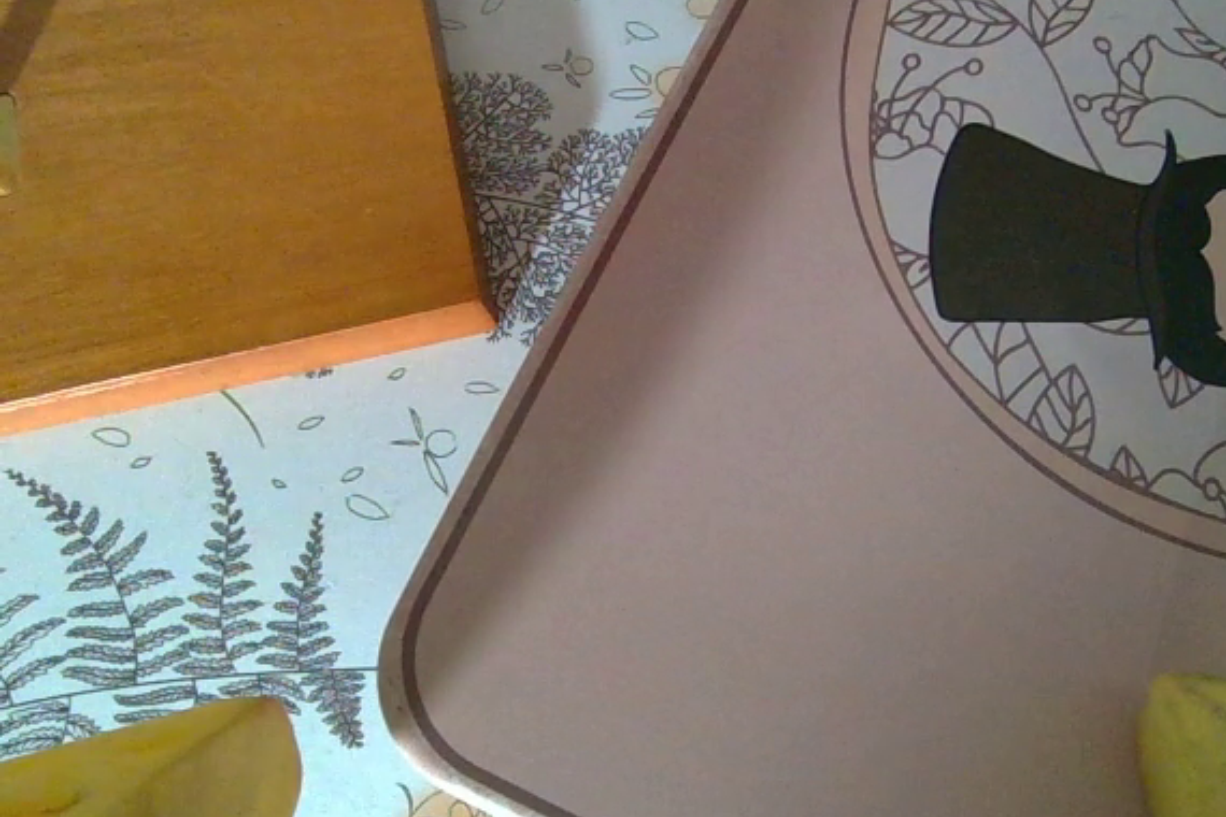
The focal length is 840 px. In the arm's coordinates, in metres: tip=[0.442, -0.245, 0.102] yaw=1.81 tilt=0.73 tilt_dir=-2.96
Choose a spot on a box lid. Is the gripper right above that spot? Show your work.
Box lid: pixel (818, 553)
Going straight down, the gripper lands at: (711, 731)
Gap right in the image ≈ 0.013 m
Gap up in the image ≈ 0.019 m
Image right, in the arm's axes = (cos(yaw), sin(yaw)) = (cos(1.81), sin(1.81)) = (-0.237, 0.972)
Image up, in the arm's axes = (-sin(yaw), cos(yaw)) = (-0.972, -0.237)
Move = gap right · image right + gap up · image up = 0.013 · (-0.237, 0.972) + 0.019 · (-0.972, -0.237) = (-0.022, 0.008) m
Target = tip + move = (0.442, -0.245) + (-0.022, 0.008) = (0.420, -0.237) m
Length of the move = √((-0.022)² + 0.008²) = 0.023 m
Lined up (within 0.02 m)? 0.023 ≥ 0.02, so no
